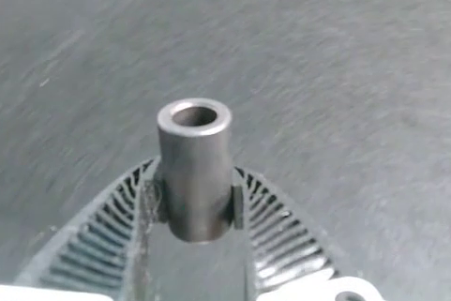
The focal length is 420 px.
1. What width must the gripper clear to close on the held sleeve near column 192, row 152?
2.0 centimetres
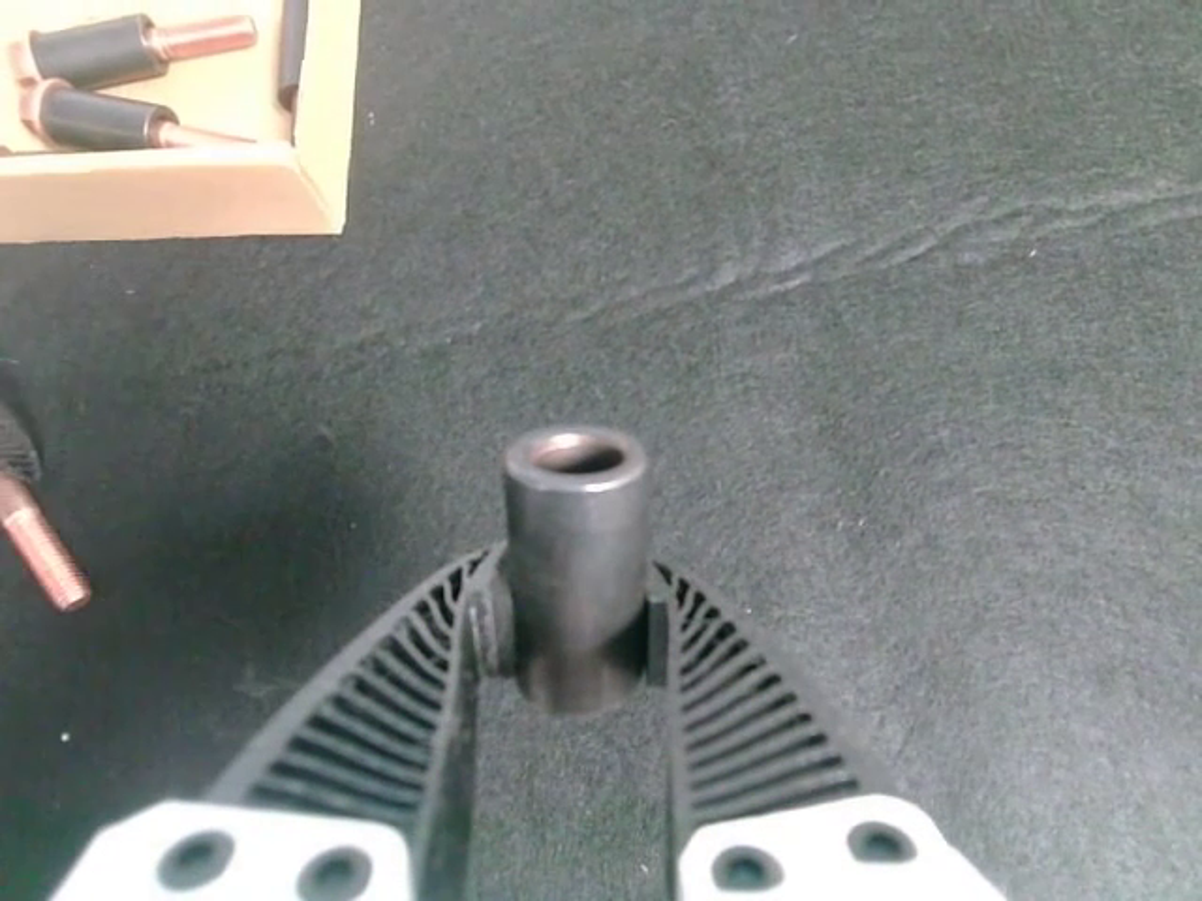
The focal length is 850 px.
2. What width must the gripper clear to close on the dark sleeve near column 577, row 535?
2.0 centimetres
